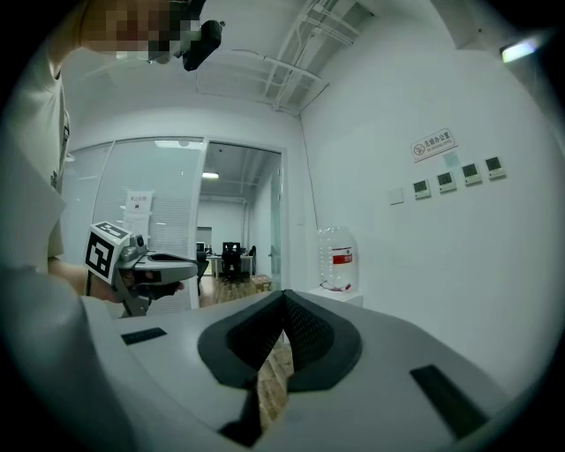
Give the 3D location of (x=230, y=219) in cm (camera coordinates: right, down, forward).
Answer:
(-191.8, -23.3, 466.9)

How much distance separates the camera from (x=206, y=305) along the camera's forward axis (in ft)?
6.943

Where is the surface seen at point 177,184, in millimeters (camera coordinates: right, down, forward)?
(-1068, -419, 1099)

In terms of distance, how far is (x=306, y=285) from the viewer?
1.464 m

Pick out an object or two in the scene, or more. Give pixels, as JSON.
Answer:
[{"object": "sign", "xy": [432, 144]}]

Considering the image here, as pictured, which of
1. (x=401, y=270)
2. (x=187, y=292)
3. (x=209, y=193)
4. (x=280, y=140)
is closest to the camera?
(x=401, y=270)

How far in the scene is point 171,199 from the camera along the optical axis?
1071mm

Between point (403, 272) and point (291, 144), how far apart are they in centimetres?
181.0

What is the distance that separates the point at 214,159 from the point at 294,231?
3.416 m

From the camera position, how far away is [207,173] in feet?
9.728

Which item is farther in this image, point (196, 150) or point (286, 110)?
point (286, 110)

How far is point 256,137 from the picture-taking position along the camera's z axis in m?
1.469

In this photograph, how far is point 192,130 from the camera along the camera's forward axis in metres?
1.188

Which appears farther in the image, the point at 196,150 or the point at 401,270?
the point at 196,150

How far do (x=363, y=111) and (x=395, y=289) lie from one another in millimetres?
1286

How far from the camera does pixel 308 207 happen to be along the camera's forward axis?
4.930 ft

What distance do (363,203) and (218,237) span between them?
15.264 feet

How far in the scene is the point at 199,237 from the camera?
14.206 ft
